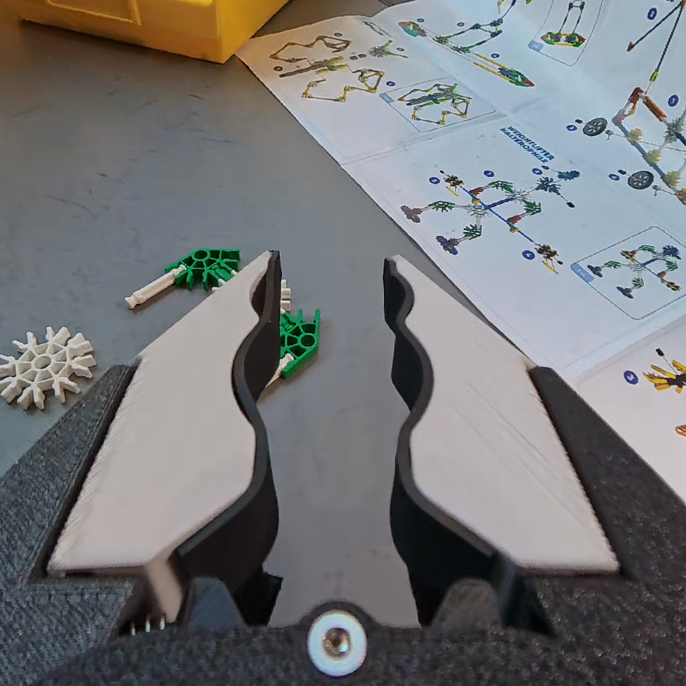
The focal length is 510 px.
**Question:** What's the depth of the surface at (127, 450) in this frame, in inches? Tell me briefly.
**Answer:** The scene depth at the surface at (127, 450) is 3.1 inches.

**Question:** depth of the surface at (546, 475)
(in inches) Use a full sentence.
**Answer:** The surface at (546, 475) lies at roughly 3.0 inches from the camera.

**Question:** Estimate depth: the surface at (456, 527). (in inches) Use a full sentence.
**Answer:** The distance between the lens and the surface at (456, 527) is 2.7 inches.

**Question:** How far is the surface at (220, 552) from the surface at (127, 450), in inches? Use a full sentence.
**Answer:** Between the surface at (220, 552) and the surface at (127, 450), the distance is 0.9 inches.

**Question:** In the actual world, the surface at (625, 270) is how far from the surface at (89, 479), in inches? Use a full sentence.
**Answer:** The surface at (89, 479) lies at a distance from the surface at (625, 270) of about 11.3 inches.

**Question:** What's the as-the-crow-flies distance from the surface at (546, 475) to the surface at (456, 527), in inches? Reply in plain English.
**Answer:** Straight-line distance, the surface at (546, 475) to the surface at (456, 527): 0.7 inches.

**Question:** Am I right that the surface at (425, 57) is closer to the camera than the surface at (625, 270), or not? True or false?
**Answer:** False.

